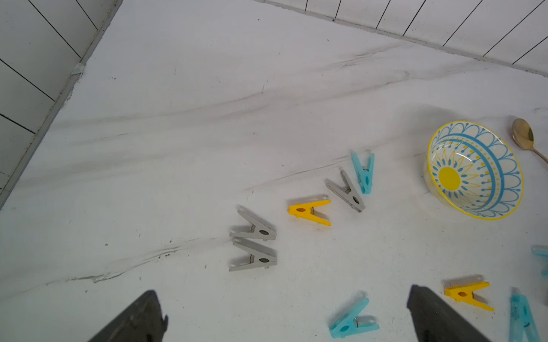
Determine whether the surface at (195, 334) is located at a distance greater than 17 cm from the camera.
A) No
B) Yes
B
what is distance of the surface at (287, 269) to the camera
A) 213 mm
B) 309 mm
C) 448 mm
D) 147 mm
B
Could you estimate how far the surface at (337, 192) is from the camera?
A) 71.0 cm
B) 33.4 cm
B
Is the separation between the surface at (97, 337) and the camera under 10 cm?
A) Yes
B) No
A
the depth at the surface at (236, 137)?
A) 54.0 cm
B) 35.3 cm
B
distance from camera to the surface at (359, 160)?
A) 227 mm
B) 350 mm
B
